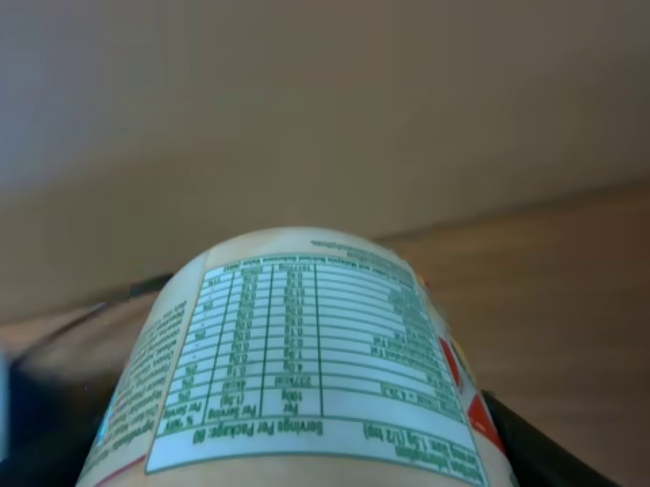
Of the point at x=379, y=230 and the round container at x=297, y=353, which sits deeper in the scene?

the point at x=379, y=230

How far into the scene is the point at x=421, y=261, counting from the camera? Use centimeters. A rough figure will do.

30 centimeters

How far is the point at x=286, y=83 from where the picture was taken? Use centimeters. A rough figure will do.

20 centimeters

In this picture, how far from the camera is the point at x=54, y=407? Use centimeters. A rough figure will do.

29 centimeters

What depth does the camera see the point at x=486, y=176 at? Use centimeters. A rough figure will do.

28 centimeters

Of the two, the point at x=127, y=252 and the point at x=643, y=397, which is closest to the camera?

the point at x=643, y=397

Distance of the round container at x=297, y=353 relative to the point at x=421, y=261? Use centimeters. A rough figure will do.

25 centimeters

Could you work out the distance between the point at x=379, y=230 and the point at x=486, y=176? Use centimeters. A rough figure will do.

8 centimeters

